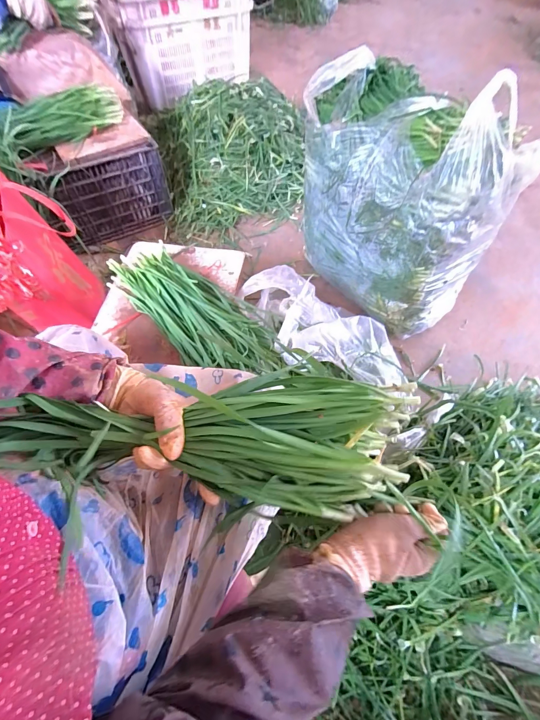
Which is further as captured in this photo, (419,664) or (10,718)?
(419,664)

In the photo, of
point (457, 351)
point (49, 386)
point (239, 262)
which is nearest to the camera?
point (49, 386)

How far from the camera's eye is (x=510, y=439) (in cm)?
58.0

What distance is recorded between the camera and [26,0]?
101.6cm

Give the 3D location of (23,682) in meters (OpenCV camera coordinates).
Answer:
(-0.128, 0.168, 0.148)

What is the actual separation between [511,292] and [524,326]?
146mm

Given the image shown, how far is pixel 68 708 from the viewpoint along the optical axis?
15.4 centimetres

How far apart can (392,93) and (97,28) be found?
4.148 feet

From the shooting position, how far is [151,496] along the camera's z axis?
35.4 centimetres

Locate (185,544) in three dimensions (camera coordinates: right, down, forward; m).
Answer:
(-0.087, 0.192, 0.305)

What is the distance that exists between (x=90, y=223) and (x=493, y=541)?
1439 mm

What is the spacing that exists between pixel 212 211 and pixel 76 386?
1150 mm

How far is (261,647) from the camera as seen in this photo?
225 millimetres

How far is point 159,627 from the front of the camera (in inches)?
10.07

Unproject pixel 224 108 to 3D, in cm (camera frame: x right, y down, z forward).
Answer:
(-16.7, -92.0, 126.8)

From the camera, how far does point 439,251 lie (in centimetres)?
76.9

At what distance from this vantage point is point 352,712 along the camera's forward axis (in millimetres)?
551

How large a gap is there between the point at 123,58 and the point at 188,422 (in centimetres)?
200.9

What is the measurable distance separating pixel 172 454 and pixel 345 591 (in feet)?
0.67

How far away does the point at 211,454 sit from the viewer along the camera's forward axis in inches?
12.15

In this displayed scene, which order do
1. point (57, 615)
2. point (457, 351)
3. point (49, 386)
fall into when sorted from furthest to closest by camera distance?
1. point (457, 351)
2. point (49, 386)
3. point (57, 615)

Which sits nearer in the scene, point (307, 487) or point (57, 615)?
point (57, 615)

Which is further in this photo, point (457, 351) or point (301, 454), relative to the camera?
point (457, 351)
